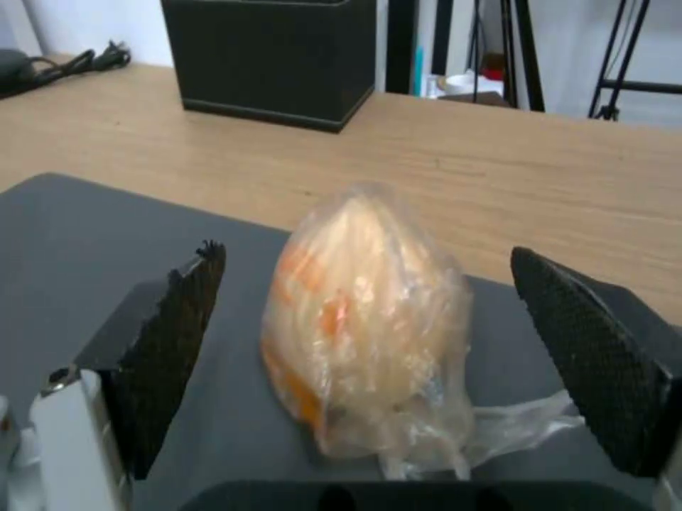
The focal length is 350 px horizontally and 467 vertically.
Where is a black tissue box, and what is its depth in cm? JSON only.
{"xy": [285, 61], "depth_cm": 32.8}
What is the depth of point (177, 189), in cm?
27.4
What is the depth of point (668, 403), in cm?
6.7
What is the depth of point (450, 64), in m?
1.336
